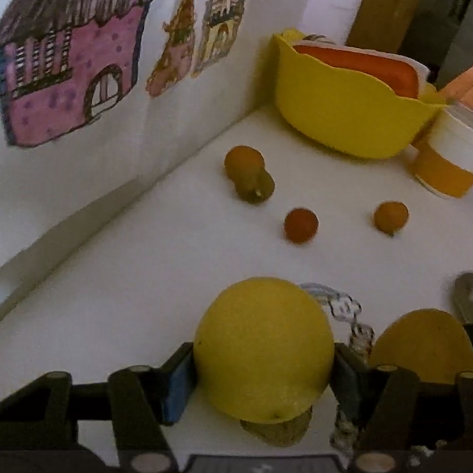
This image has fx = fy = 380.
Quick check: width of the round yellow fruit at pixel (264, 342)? 5.0 cm or so.
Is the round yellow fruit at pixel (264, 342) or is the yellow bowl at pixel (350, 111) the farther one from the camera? I think the yellow bowl.
